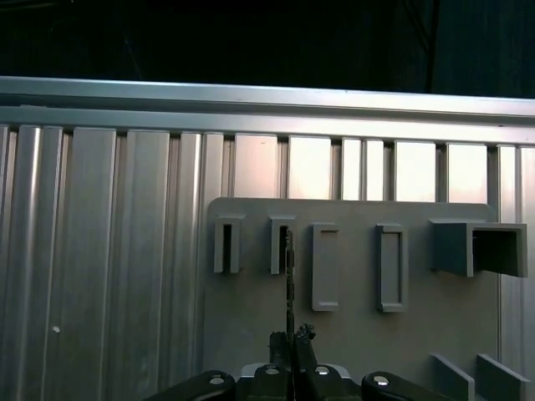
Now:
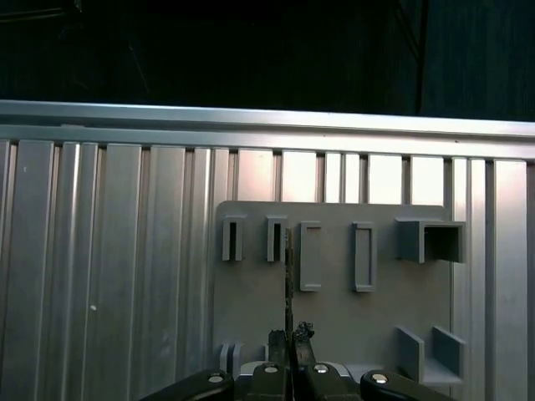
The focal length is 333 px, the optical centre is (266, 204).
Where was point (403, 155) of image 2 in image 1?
[437, 142]
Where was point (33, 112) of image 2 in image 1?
out of view
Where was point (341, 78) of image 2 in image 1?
[347, 73]
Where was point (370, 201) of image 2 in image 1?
[398, 199]
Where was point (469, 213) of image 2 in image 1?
[519, 214]
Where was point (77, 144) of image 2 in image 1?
[37, 127]
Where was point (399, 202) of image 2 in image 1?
[434, 200]
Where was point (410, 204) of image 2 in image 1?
[447, 202]
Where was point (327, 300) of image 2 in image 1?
[345, 321]
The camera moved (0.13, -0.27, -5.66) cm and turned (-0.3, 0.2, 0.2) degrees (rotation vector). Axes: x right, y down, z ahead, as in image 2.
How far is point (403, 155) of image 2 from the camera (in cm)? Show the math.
Match in image 1: (437, 142)
Lens distortion: small
Without the rotation = (437, 142) rotated by (0.3, -0.2, -0.2) degrees = (435, 140)
Parallax in x = 435 - 403 = 32 px
Pixels from centre = 435 - 266 = 169 px
Depth = (focal length * move right - pixels from centre * move ahead) / parallax = (333 * 0.13 - 169 * (-5.66)) / 32 = (43.29 - (-956.54)) / 32 = 999.83 / 32 = 31.2 cm
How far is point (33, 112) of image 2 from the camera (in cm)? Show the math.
Match in image 1: out of view, so can't triangulate
Depth by eye ~ 29.5 cm
